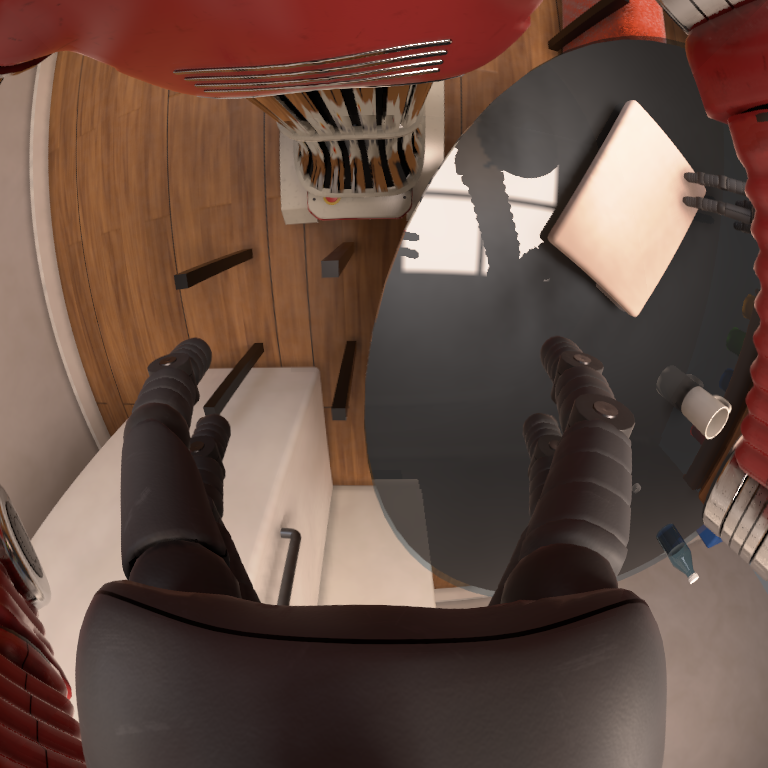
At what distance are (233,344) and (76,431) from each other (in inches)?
41.62

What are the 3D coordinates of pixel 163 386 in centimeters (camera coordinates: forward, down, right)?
(8.5, 0.1, -6.4)

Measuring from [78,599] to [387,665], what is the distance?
80.4cm

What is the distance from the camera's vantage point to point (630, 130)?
27.0 centimetres

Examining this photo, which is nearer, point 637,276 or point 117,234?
point 637,276

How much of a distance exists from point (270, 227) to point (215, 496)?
1148 millimetres

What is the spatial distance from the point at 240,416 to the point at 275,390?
17.6cm

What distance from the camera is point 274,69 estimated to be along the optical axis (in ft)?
0.533

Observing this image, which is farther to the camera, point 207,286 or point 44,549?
point 207,286

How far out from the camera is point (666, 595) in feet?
5.700

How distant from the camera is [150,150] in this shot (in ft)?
2.799

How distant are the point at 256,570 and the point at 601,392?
648 mm

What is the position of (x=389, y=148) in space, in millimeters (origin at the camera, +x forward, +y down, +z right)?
(588, -482, 11)

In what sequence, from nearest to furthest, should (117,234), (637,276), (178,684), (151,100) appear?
(178,684) < (637,276) < (151,100) < (117,234)

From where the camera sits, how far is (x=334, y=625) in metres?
0.030

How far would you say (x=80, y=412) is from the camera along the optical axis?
1.278 metres

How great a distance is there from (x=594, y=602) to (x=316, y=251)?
1.189 meters

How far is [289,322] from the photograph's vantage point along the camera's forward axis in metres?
1.210

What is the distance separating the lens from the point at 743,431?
134 millimetres

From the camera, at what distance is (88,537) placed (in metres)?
0.518

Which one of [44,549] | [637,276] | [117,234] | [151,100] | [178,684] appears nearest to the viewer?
[178,684]

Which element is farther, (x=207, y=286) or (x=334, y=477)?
(x=334, y=477)

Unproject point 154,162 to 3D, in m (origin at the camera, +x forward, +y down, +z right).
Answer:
(0.879, -0.819, -0.849)
